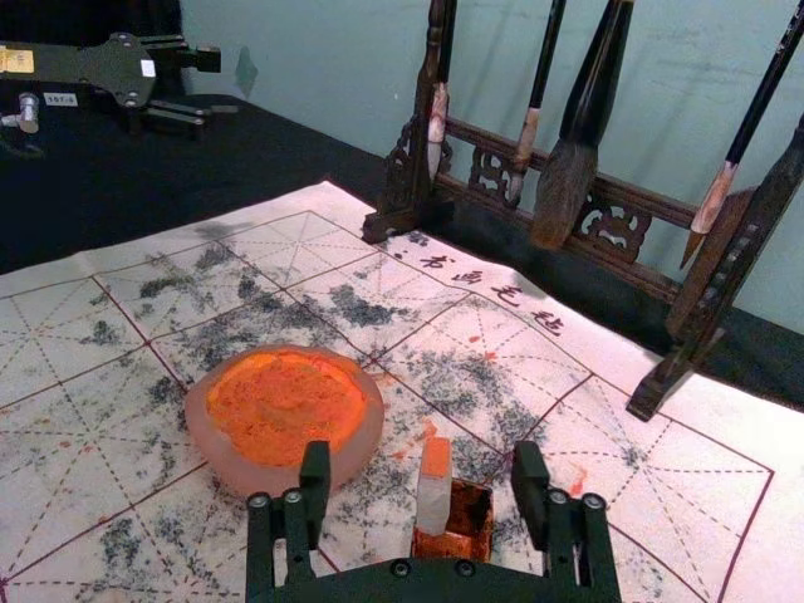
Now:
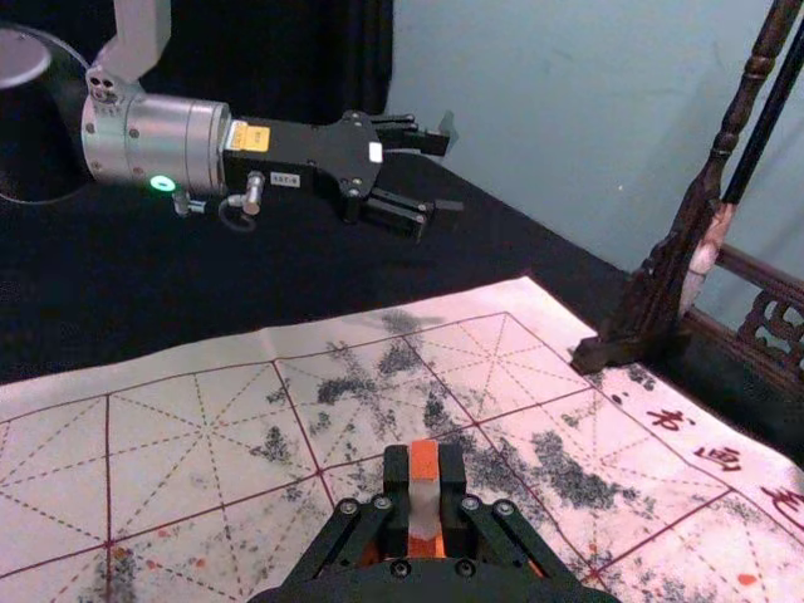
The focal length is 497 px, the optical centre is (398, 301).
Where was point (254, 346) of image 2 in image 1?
[70, 267]
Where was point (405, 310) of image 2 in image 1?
[217, 221]
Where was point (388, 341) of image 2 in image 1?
[204, 245]
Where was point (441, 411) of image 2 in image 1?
[253, 286]
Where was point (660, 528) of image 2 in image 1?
[421, 325]
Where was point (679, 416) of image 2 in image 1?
[443, 258]
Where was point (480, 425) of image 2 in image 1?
[286, 289]
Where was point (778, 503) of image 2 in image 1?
[501, 294]
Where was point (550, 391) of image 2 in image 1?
[345, 258]
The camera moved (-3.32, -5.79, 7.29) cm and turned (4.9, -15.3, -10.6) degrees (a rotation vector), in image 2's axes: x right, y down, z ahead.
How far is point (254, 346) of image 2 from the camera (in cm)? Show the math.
Match in image 1: (70, 267)
Lens distortion: small
Corrected for the turn = (70, 267) rotated by (-4.9, 15.3, 10.6) degrees = (242, 270)
Disparity in y = 270 − 346 = -76 px
Pixels from centre = 270 − 301 = -31 px
Depth = (focal length × move down − pixels from centre × move ahead) / disparity = (497 × (-5.79) − (-31) × 7.29) / (-76) = (-2877.63 − (-225.99)) / (-76) = -2651.64 / (-76) = 34.9 cm
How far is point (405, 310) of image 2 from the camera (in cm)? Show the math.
Match in image 1: (217, 221)
Lens distortion: small
Corrected for the turn = (217, 221) rotated by (-4.9, 15.3, 10.6) degrees = (370, 249)
Disparity in y = 249 − 310 = -61 px
Pixels from centre = 249 − 301 = -52 px
Depth = (focal length × move down − pixels from centre × move ahead) / disparity = (497 × (-5.79) − (-52) × 7.29) / (-61) = (-2877.63 − (-379.08)) / (-61) = -2498.55 / (-61) = 41.0 cm
